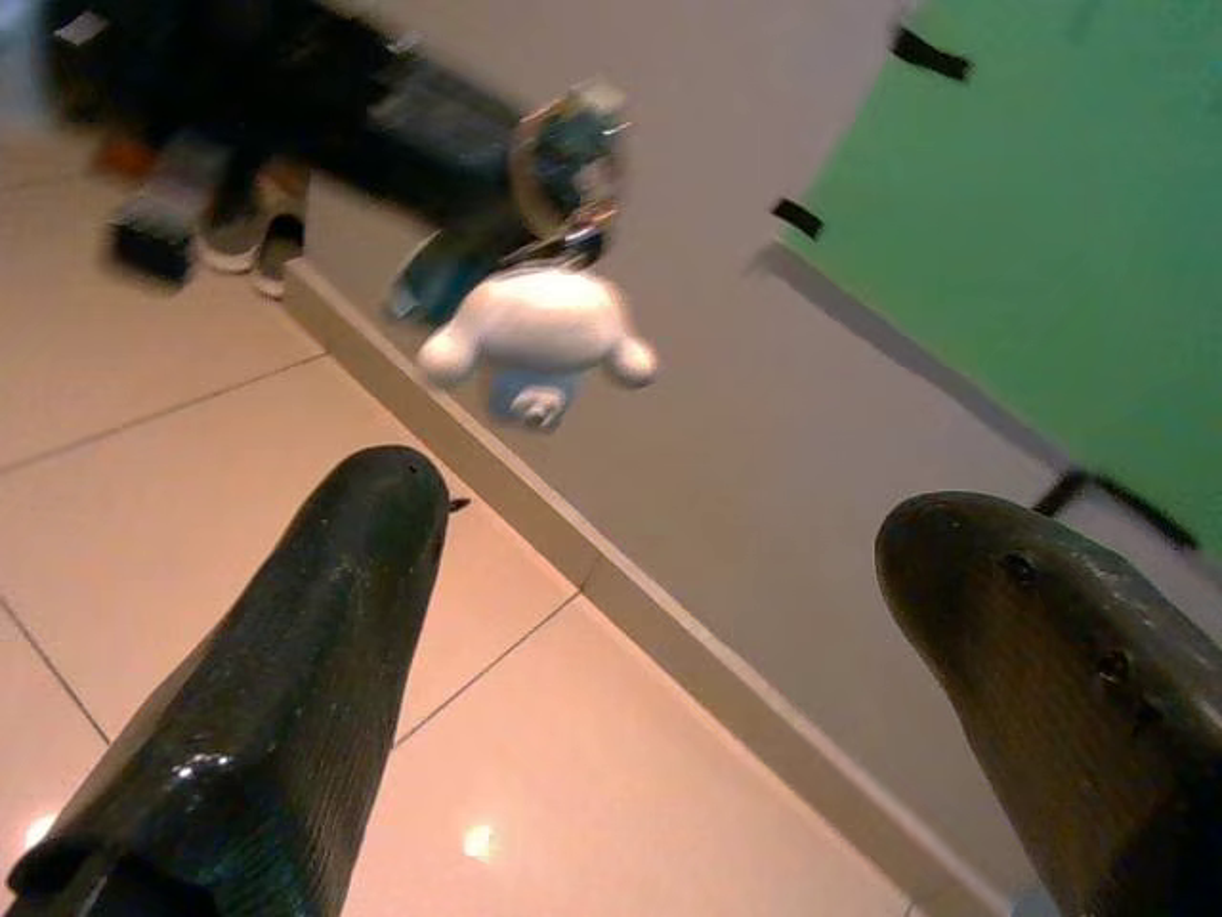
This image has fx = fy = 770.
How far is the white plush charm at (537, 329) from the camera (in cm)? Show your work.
True span ≈ 2.3 cm
Endpoints: (537, 268), (537, 373)
Apparent span = 373 − 268 = 105 px
Depth = focal length × true span / apparent span = 770 × 2.3 / 105 = 16.9 cm
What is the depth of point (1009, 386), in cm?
61.2
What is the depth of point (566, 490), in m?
1.011
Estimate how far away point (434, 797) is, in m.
0.815
